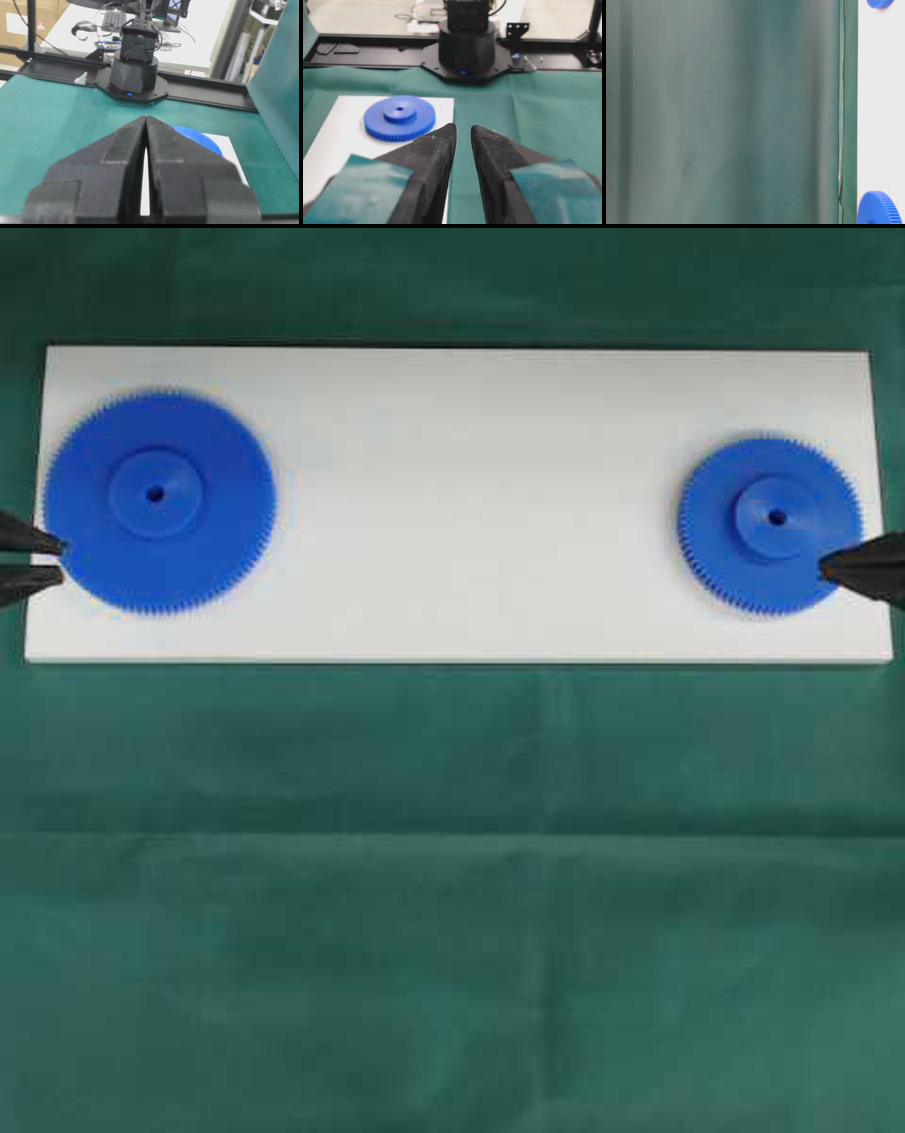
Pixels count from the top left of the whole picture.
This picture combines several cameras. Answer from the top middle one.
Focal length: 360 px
| real distance pixel (599, 119) to pixel (520, 119) (m) | 0.135 |
| the small gear near (400, 117) ↔ pixel (465, 53) distance (m) | 0.204 |
| distance camera to the small gear near (400, 117) (m) | 0.572 |
| d(pixel (314, 125), pixel (368, 20)) (m) | 2.152 |
| pixel (368, 20) depth estimate (m) | 2.619 |
| pixel (314, 125) camera distance (m) | 0.612 |
| pixel (520, 119) z-depth (m) | 0.612 |
